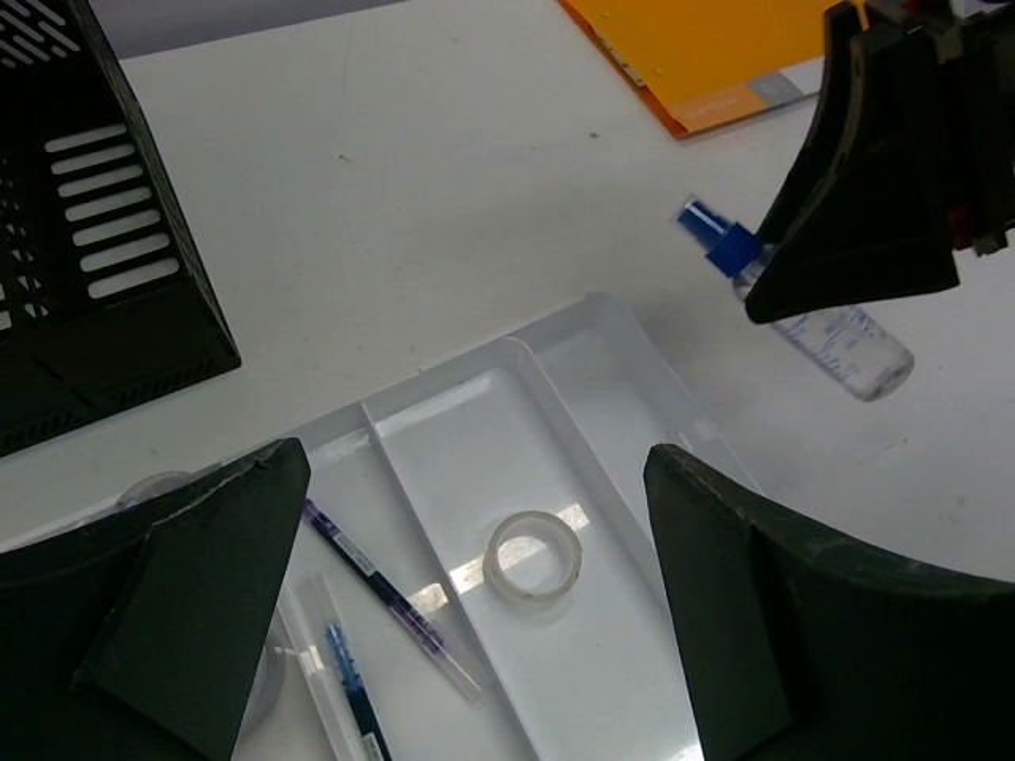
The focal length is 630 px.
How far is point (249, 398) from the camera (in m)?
0.388
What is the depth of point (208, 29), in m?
0.531
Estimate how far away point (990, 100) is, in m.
0.205
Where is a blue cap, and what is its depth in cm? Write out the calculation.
Position in the image: (731, 244)
Endpoints: (685, 205), (748, 263)
Span in pixels = √((748 - 685)² + (263 - 205)²) = 86 px
Real span ≈ 4.0 cm
Depth = focal length · real span / span in pixels = 630 · 4.0 / 86 = 29.3 cm
